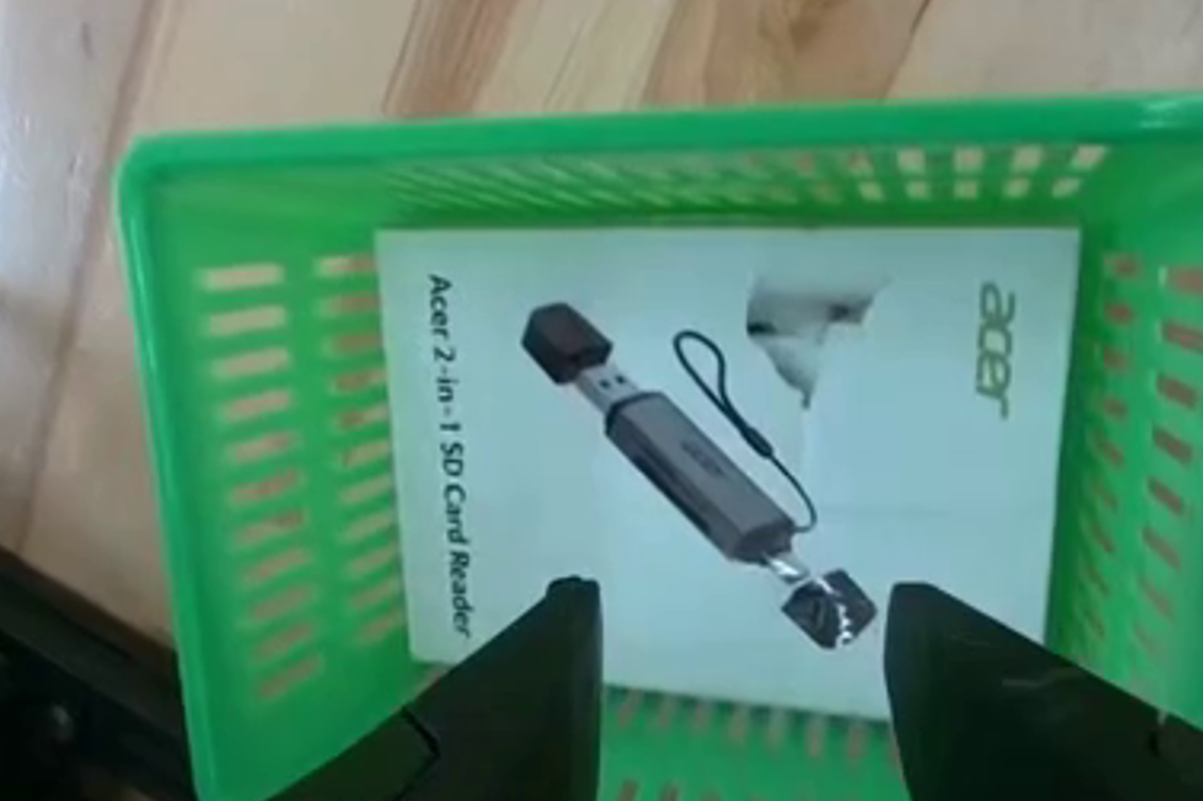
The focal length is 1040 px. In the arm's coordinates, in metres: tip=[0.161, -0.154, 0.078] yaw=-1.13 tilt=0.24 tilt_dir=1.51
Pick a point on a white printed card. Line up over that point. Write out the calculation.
White printed card: pixel (722, 454)
Where the gripper would land: (796, 474)
Gap right in the image: about -0.013 m
Gap up in the image: about 0.003 m
Image right, in the arm's axes = (cos(yaw), sin(yaw)) = (cos(-1.13), sin(-1.13)) = (0.427, -0.904)
Image up, in the arm's axes = (-sin(yaw), cos(yaw)) = (0.904, 0.427)
Move = gap right * image right + gap up * image up = -0.013 * (0.427, -0.904) + 0.003 * (0.904, 0.427) = (-0.003, 0.013) m
Target = tip + move = (0.161, -0.154) + (-0.003, 0.013) = (0.158, -0.141) m
Distance to move = sqrt((-0.003)^2 + 0.013^2) = 0.013 m
Lined up before moving (within 0.02 m)? 0.013 < 0.02, so yes
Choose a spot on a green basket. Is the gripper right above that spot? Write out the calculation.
Green basket: pixel (263, 502)
Where the gripper would land: (796, 474)
Gap right in the image: about -0.085 m
Gap up in the image: about -0.004 m
Image right, in the arm's axes = (cos(yaw), sin(yaw)) = (cos(-1.13), sin(-1.13)) = (0.427, -0.904)
Image up, in the arm's axes = (-sin(yaw), cos(yaw)) = (0.904, 0.427)
Move = gap right * image right + gap up * image up = -0.085 * (0.427, -0.904) + (-0.004) * (0.904, 0.427) = (-0.040, 0.075) m
Target = tip + move = (0.161, -0.154) + (-0.040, 0.075) = (0.121, -0.079) m
Distance to move = sqrt((-0.040)^2 + 0.075^2) = 0.085 m
Lined up (within 0.02 m)? 0.085 >= 0.02, so no
